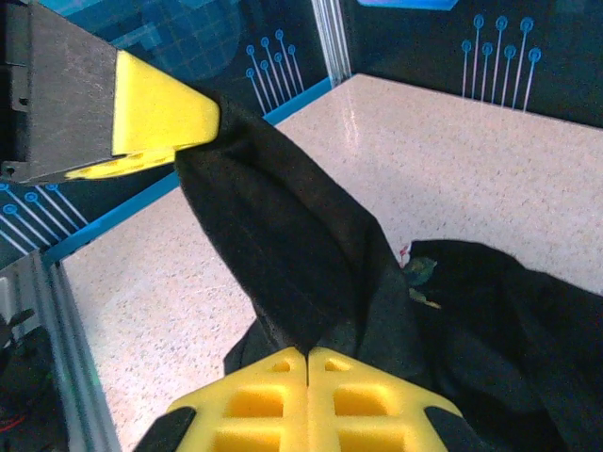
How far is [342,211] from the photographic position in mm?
146

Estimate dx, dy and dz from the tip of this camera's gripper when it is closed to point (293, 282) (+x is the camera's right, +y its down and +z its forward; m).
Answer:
(-0.005, -0.017, 0.031)

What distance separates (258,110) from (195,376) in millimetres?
583

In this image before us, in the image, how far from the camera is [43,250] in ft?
2.20

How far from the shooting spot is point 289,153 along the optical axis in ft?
0.49

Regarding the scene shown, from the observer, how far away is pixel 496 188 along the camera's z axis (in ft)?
1.56

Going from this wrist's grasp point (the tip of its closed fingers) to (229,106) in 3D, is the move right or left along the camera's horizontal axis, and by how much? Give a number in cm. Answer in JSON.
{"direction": "left", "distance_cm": 3.0}

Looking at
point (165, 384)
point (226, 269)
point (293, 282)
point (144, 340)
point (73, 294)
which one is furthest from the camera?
point (73, 294)

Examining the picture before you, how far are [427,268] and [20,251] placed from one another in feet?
2.26

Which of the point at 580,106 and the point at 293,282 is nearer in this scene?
the point at 293,282

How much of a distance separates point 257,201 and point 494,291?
0.861 feet

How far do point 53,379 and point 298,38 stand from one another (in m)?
0.74

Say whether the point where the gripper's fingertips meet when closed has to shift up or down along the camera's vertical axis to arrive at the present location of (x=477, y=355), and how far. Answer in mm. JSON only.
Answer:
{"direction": "down", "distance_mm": 59}

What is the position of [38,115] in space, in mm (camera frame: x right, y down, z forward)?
(-91, -39, 125)

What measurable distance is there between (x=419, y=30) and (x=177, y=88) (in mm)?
647

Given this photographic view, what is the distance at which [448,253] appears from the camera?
36.3 centimetres

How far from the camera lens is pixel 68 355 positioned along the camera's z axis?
0.47m

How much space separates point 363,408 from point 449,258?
31.7 centimetres

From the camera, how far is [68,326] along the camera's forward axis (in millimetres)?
504

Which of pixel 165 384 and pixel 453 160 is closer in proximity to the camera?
pixel 165 384

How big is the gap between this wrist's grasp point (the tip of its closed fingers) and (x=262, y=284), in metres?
0.03

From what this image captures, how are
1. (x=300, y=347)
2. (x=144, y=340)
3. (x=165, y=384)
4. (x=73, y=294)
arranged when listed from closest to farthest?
(x=300, y=347) → (x=165, y=384) → (x=144, y=340) → (x=73, y=294)

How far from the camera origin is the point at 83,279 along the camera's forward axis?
570 mm

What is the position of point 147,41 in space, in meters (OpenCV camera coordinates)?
(-0.264, -0.319, 0.621)

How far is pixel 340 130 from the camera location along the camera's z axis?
676 mm

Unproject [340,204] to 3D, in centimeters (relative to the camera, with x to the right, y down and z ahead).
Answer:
(1.5, -1.0, 14.6)

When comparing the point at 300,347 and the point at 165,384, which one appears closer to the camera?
the point at 300,347
